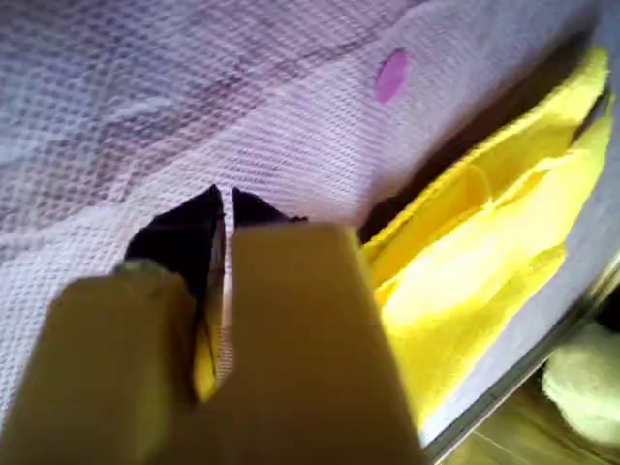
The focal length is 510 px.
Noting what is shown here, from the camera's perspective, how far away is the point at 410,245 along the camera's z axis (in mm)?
148
